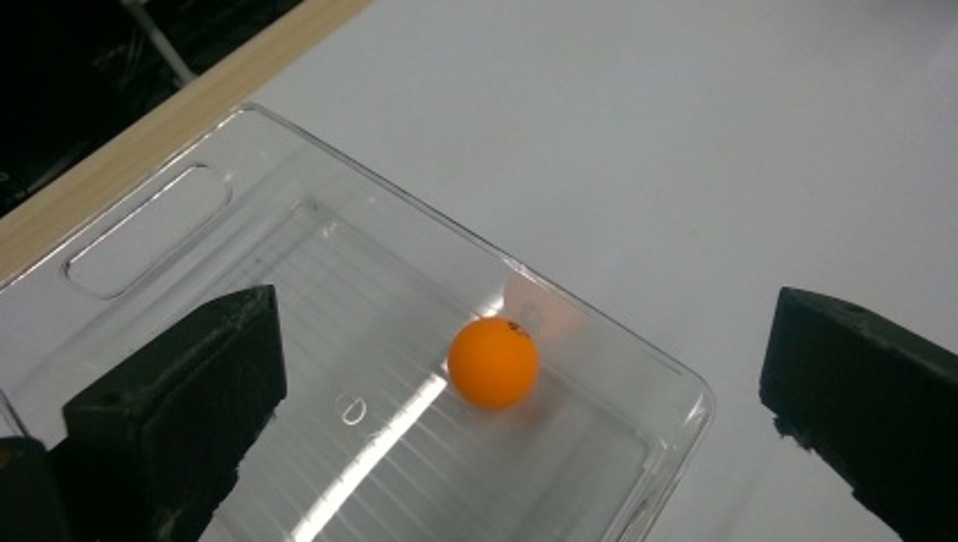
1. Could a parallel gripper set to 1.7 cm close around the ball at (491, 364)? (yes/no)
No
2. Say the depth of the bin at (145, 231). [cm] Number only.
25.2
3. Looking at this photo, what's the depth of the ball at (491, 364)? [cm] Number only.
20.4
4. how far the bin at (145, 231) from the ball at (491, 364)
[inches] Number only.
7.6
